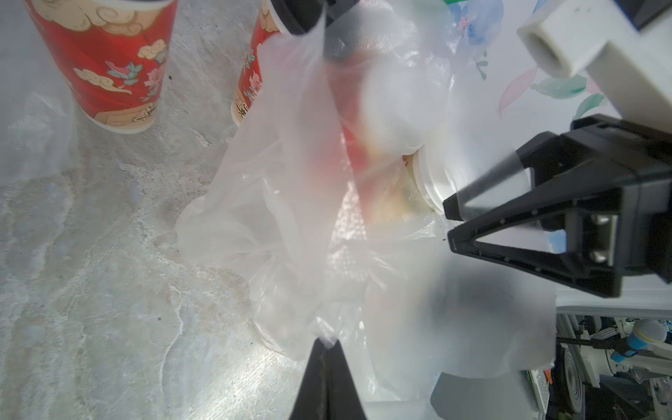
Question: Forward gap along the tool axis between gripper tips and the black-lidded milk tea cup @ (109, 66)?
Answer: 12 cm

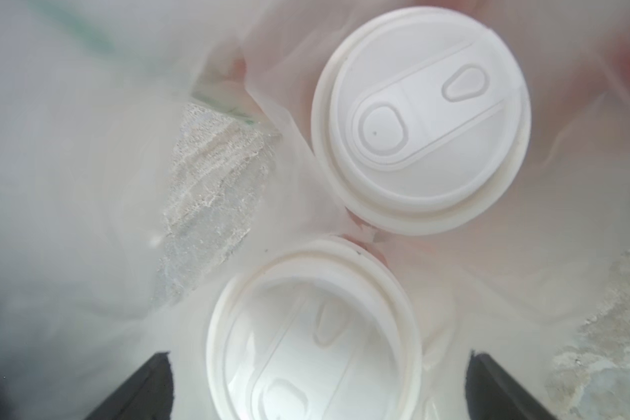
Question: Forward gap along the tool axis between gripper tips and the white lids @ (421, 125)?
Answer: 7 cm

